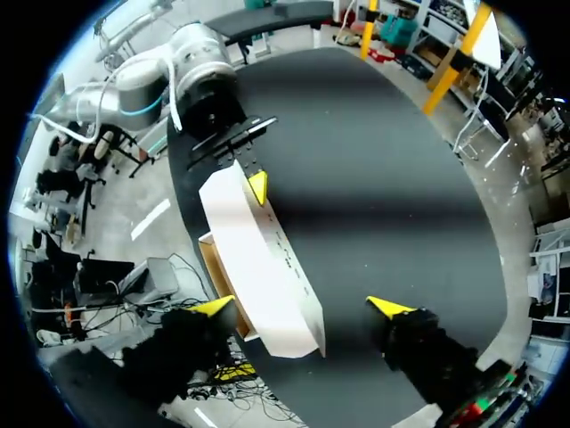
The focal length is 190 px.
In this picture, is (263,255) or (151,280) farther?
(151,280)

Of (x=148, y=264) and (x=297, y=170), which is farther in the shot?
(x=148, y=264)

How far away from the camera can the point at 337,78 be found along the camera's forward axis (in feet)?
1.36

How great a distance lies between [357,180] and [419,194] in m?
0.15

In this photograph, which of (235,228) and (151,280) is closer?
(235,228)

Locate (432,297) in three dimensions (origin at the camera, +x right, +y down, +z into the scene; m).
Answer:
(0.286, 0.146, 0.301)

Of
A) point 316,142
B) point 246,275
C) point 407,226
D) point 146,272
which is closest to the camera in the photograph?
point 246,275

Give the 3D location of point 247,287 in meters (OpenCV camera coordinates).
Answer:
(-0.043, 0.050, 0.149)

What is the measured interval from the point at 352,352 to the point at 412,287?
0.573ft

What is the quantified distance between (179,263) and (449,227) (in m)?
1.32

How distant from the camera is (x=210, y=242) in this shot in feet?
1.09

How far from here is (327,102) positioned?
0.39 m

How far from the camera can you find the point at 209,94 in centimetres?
13.0

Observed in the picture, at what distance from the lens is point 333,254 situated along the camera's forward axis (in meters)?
0.33

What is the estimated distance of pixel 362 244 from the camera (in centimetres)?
32.9

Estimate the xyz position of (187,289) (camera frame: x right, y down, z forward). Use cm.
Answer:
(-69.1, 37.9, 97.8)

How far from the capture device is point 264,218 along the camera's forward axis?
207 mm

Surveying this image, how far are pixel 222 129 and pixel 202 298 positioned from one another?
1.06 metres

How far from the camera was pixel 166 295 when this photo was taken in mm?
874

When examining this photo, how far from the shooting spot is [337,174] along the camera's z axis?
1.167ft

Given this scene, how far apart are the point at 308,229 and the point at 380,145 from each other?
255mm

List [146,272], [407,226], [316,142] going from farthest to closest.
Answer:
[146,272] → [316,142] → [407,226]

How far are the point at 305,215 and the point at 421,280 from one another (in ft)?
0.90
